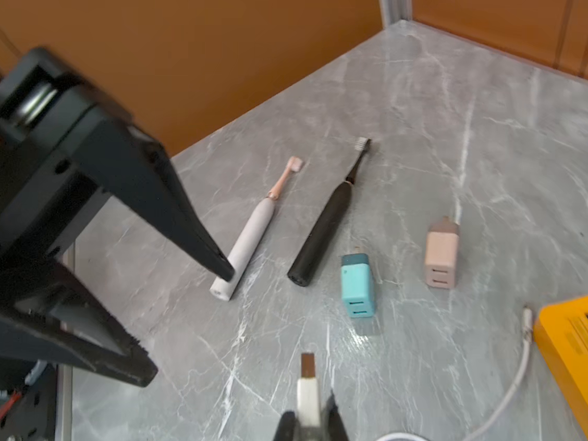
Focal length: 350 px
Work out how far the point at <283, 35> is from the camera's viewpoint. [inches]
26.1
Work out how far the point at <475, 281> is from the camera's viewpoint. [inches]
12.6
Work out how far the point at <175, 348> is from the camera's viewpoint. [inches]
15.3
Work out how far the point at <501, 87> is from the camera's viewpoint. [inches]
18.6
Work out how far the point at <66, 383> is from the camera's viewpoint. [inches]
16.3
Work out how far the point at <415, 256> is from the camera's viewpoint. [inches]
14.1
